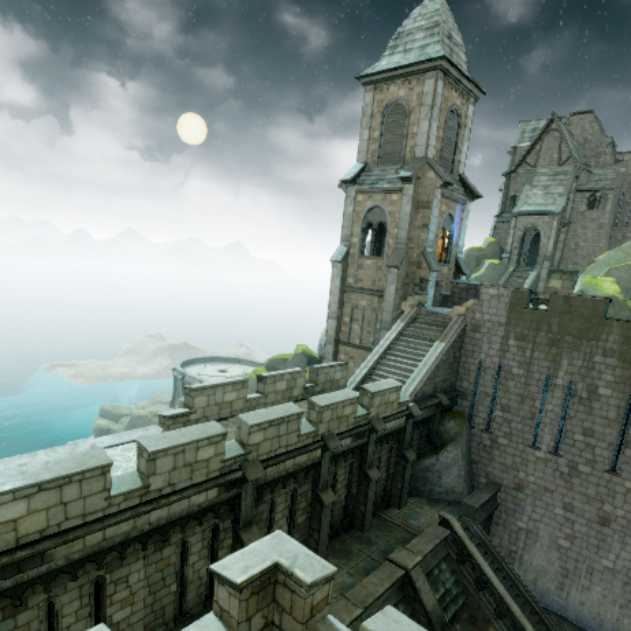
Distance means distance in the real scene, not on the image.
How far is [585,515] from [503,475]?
12.2ft

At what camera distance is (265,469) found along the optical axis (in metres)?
12.7

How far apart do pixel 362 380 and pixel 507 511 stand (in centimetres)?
969

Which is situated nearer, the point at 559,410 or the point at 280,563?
the point at 280,563

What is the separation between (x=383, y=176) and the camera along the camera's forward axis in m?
26.9

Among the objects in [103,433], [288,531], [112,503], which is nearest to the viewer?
[112,503]

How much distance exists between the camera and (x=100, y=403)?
2862 inches

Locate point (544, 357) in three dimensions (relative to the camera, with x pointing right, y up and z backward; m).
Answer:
(10.61, -2.02, -20.10)

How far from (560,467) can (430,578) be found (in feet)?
28.0

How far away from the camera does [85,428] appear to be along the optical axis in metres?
68.1

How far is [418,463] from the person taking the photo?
20.8 m

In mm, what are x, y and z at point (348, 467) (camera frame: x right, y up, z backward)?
(1309, -6015, -16560)

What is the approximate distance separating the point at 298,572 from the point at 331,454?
9.46m

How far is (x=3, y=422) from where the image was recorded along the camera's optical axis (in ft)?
230

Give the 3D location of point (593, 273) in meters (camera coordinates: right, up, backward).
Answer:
(25.03, 3.53, -39.75)

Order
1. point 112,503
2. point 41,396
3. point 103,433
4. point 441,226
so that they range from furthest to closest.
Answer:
1. point 41,396
2. point 103,433
3. point 441,226
4. point 112,503

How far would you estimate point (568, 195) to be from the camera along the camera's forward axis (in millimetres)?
48546

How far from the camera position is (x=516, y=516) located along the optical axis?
20426 mm

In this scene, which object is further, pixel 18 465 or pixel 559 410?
pixel 559 410

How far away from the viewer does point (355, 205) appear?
91.8ft

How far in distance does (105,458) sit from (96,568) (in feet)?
8.91

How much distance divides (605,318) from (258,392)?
14.9 metres
